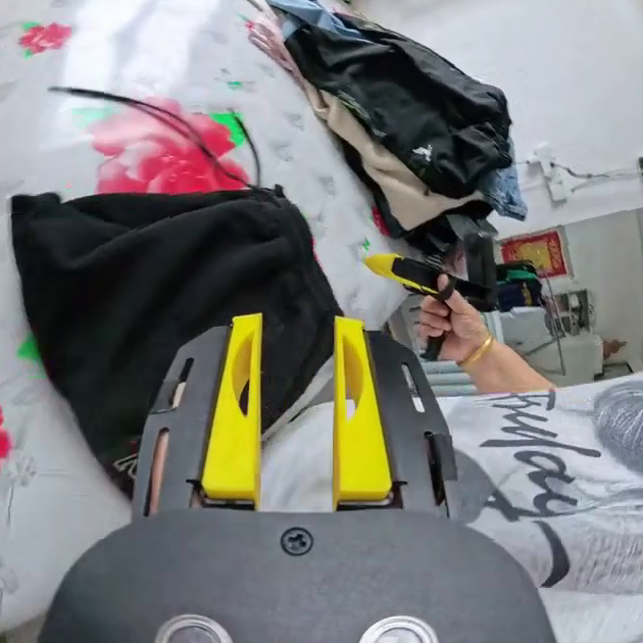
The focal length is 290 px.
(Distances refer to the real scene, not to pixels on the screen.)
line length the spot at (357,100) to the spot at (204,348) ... 60.2 cm
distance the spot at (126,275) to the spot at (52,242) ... 6.1 cm
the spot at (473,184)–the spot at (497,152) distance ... 8.4 cm
